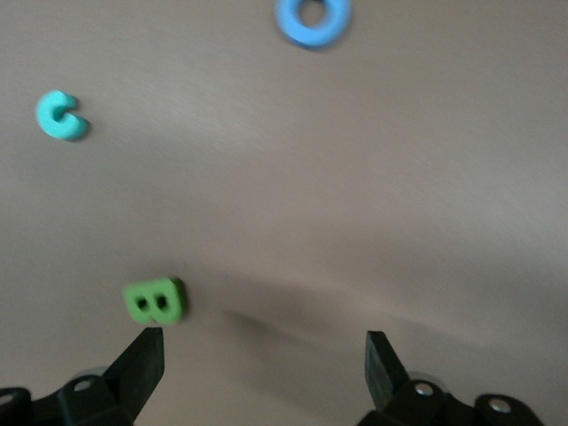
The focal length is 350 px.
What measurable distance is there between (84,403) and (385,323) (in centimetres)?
14.2

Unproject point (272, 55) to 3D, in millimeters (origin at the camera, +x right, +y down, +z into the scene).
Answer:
(-8, -84, 179)

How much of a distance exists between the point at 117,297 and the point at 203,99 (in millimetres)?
126

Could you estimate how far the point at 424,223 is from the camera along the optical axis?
0.178 meters

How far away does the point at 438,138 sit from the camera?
173 mm

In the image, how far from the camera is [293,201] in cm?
18.5

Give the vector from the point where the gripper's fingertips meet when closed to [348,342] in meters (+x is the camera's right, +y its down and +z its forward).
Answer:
(0.044, 0.007, 0.024)

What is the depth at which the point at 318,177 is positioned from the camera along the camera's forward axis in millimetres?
182

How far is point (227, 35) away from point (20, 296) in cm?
20.0

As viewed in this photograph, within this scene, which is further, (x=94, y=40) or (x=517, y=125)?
(x=94, y=40)

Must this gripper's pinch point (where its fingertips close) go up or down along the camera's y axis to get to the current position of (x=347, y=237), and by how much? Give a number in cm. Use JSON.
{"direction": "up", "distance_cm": 5.1}

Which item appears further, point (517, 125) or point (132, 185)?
point (132, 185)

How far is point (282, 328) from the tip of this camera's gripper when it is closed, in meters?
0.029

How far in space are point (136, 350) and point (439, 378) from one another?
0.155 m

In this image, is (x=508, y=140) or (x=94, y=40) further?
(x=94, y=40)

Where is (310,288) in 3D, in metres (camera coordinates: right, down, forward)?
(0.013, 0.039, 0.188)

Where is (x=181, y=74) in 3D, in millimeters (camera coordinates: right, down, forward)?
(-57, -77, 185)

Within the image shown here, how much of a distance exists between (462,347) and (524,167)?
0.321ft

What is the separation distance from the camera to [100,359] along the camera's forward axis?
209mm

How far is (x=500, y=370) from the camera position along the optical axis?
0.180 meters

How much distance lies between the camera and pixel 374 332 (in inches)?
5.70

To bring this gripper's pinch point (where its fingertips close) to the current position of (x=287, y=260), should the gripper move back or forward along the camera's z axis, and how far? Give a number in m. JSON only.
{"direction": "forward", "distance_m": 0.024}

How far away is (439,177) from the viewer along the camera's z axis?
174mm

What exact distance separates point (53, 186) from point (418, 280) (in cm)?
21.4

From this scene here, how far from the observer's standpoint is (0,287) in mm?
213
